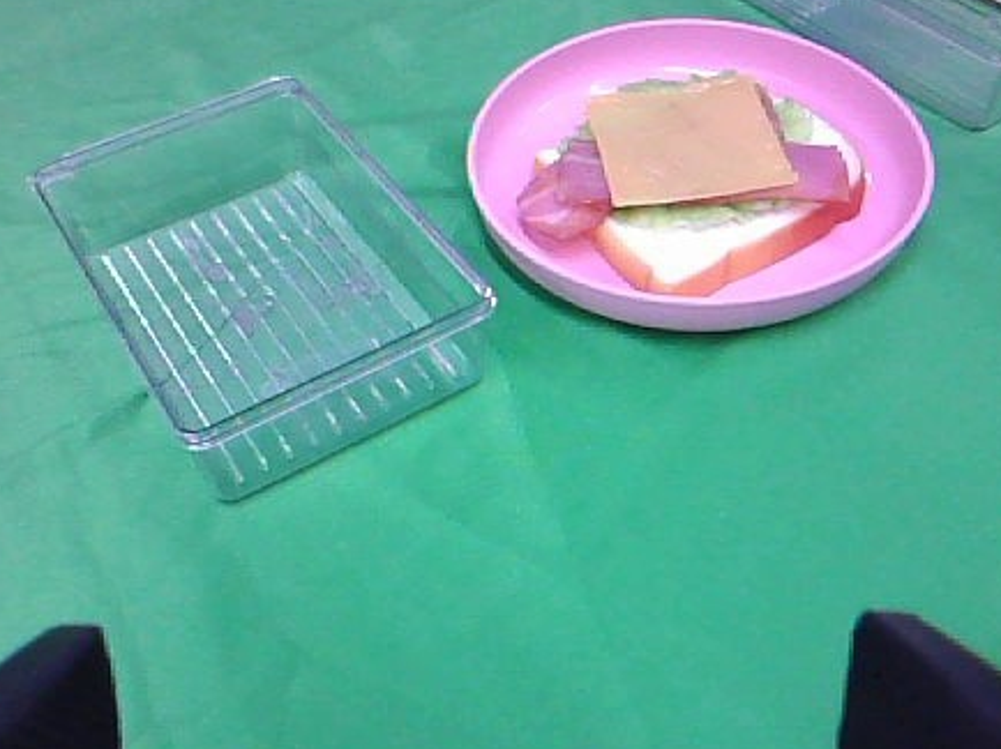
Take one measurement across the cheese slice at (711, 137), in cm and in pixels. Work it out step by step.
Real size: about 8.3 cm
Edge pixels: (599, 154), (777, 128)
Size in the image = sqrt((777 - 599)^2 + (154 - 128)^2) = 180 px
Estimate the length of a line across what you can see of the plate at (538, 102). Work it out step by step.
Real size: about 20.7 cm
Edge pixels: (469, 175), (932, 175)
Size in the image = 932 - 469 = 463 px
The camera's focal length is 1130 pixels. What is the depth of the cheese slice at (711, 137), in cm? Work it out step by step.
Distance = focal length * real size / size in the image = 1130 * 8.3 / 180 = 52.1 cm
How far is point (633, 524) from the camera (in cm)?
43.0
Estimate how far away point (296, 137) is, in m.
0.563
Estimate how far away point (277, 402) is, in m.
0.413
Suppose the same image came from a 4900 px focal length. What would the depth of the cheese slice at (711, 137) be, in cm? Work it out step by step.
Distance = focal length * real size / size in the image = 4900 * 8.3 / 180 = 225.9 cm
